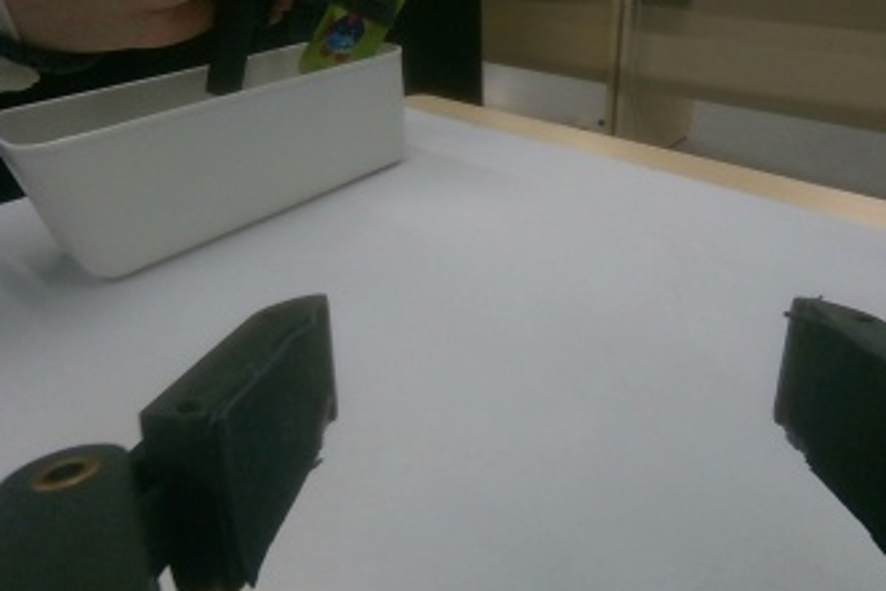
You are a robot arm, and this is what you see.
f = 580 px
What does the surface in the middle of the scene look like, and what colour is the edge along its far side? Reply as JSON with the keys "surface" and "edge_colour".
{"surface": "plain white tabletop or covering", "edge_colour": "light wood tan"}
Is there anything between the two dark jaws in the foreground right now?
No, the jaws are open and aren't holding anything.
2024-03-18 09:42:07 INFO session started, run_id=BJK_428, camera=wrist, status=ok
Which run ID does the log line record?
The run ID recorded in the log is BJK_428.
How long is the bin seen at 190,155 please?
10.3 in
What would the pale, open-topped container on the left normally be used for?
It is normally used for storing or sorting small items.
